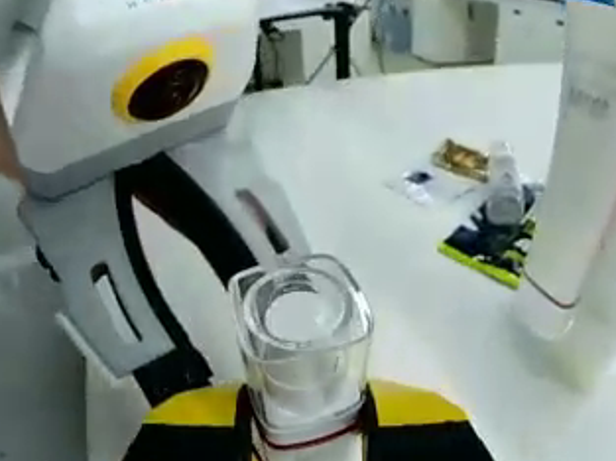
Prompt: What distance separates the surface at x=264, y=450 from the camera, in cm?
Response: 10.6

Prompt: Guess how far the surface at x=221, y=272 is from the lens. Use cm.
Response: 15.4

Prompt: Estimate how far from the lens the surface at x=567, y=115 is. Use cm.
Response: 16.8

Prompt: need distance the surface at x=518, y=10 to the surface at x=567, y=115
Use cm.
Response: 293.6

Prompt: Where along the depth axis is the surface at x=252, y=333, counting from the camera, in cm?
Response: 9.0

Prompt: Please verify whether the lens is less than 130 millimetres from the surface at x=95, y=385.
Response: No.

